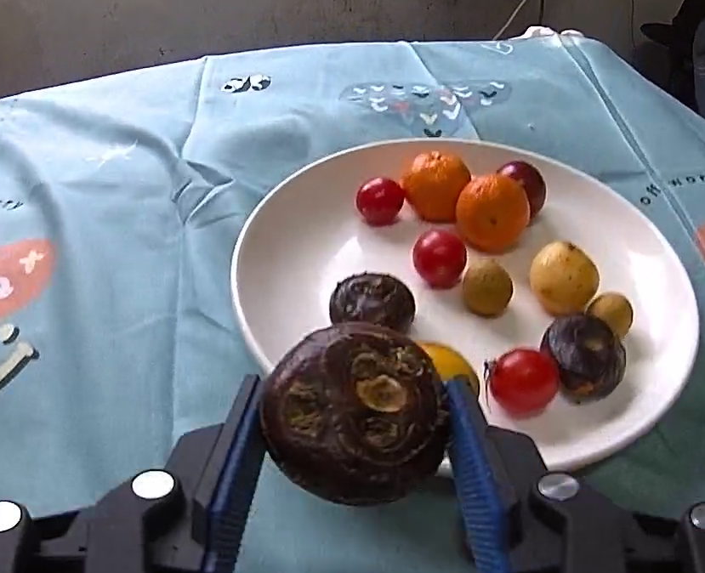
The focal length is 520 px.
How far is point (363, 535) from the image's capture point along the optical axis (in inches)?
7.72

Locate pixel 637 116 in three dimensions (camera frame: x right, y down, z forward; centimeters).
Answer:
(28.1, -16.3, 43.9)

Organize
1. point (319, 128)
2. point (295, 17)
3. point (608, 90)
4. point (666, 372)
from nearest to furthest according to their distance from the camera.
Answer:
point (666, 372), point (319, 128), point (608, 90), point (295, 17)

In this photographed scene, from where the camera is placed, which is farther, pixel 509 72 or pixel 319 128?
pixel 509 72

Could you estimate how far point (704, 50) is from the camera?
84.7 cm

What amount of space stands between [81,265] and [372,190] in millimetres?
190

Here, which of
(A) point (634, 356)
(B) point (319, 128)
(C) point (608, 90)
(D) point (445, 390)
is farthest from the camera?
(C) point (608, 90)

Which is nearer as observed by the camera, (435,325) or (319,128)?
(435,325)

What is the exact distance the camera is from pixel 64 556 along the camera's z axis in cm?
6.3

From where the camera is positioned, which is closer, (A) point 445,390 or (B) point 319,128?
(A) point 445,390

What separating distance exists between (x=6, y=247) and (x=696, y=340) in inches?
16.67

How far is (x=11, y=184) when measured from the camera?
372 millimetres

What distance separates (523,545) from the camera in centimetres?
7.1

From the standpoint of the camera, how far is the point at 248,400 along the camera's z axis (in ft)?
0.352

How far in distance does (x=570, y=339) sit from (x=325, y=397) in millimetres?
166

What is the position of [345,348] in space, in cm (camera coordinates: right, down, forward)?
(-0.1, 1.3, 11.3)

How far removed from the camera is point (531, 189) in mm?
318

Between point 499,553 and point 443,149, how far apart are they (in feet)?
1.064

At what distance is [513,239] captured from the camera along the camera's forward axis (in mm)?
303

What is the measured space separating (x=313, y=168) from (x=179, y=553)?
28.9cm

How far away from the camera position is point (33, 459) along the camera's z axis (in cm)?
20.4

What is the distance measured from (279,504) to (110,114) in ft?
1.390

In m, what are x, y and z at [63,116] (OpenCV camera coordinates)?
(-0.305, -0.174, 0.467)
